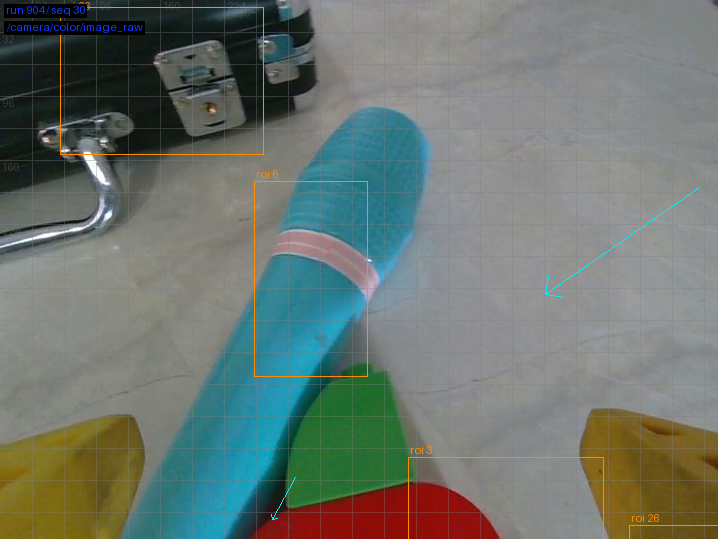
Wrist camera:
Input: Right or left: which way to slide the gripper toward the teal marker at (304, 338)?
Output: Left
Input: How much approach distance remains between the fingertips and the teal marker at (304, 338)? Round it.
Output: 4 cm
